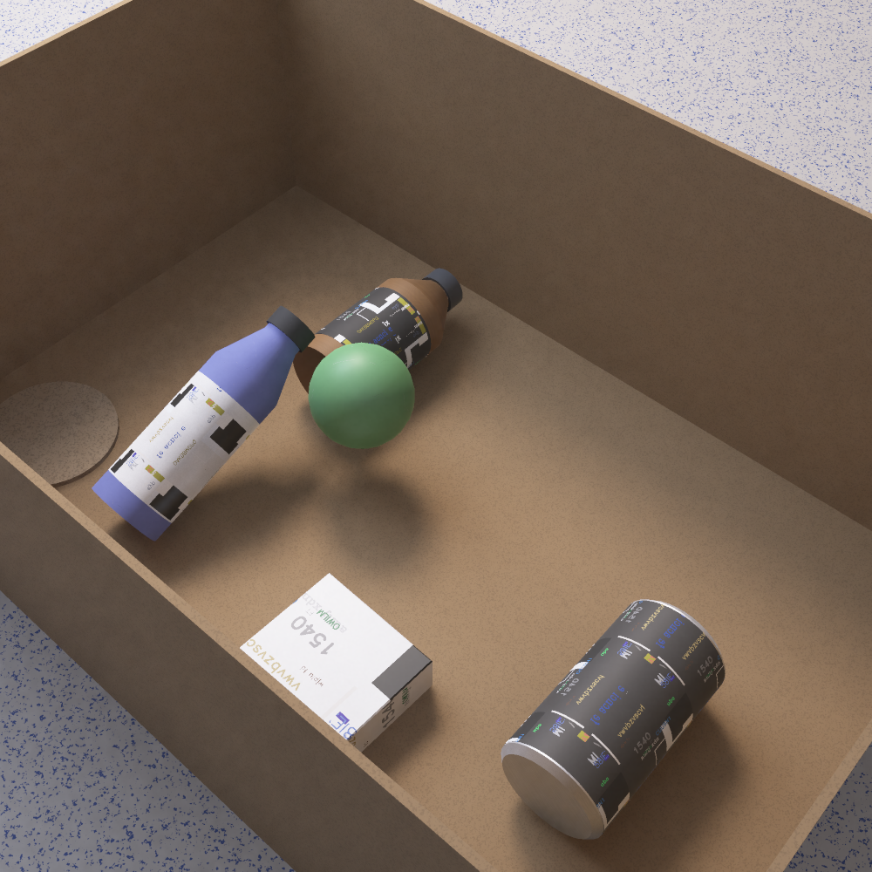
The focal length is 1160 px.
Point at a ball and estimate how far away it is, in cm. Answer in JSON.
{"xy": [361, 395], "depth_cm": 69.9}
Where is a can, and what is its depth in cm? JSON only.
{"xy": [613, 718], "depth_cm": 59.2}
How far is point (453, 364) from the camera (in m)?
0.84
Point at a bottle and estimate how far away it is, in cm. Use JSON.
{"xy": [202, 425], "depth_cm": 70.8}
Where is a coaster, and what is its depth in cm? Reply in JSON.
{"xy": [59, 429], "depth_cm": 79.1}
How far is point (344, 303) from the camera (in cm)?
87.7
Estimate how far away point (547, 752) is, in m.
0.58
